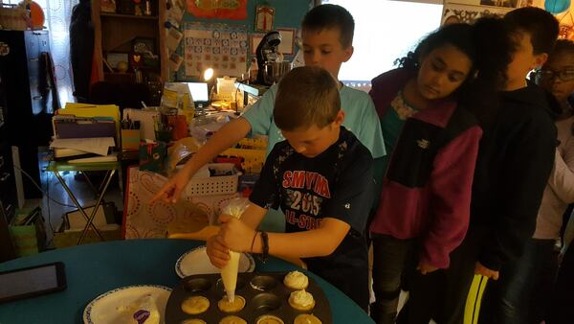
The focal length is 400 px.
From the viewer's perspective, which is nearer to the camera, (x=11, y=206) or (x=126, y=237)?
(x=126, y=237)

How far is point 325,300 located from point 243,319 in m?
0.21

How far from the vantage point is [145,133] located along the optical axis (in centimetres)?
258

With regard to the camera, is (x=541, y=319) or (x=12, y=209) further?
(x=12, y=209)

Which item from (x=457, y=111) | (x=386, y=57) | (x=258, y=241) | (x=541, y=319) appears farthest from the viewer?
(x=386, y=57)

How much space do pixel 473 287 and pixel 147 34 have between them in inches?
152

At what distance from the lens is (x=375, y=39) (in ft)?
15.2

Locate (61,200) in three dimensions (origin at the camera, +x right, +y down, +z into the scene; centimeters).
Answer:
(-215, 37, 384)

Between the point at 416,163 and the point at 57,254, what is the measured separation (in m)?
1.25

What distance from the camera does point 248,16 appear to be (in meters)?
4.28

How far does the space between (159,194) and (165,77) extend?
10.1ft

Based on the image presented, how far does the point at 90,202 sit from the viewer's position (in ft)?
12.3

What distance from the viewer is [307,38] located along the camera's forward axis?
5.13 feet

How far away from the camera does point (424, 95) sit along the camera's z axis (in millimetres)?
1529

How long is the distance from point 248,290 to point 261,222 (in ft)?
1.72

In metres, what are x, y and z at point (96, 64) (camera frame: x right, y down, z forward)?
(-1.88, -0.96, 3.97)

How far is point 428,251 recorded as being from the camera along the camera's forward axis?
1521 mm

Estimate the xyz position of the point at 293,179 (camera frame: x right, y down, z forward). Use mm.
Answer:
(20, 57, 1303)

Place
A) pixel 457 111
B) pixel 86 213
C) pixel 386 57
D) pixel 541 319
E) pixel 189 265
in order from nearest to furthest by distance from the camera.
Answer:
pixel 189 265, pixel 457 111, pixel 541 319, pixel 86 213, pixel 386 57

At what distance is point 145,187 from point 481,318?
6.30ft

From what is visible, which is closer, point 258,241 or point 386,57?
point 258,241

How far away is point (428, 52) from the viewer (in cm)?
151

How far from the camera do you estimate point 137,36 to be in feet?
13.6
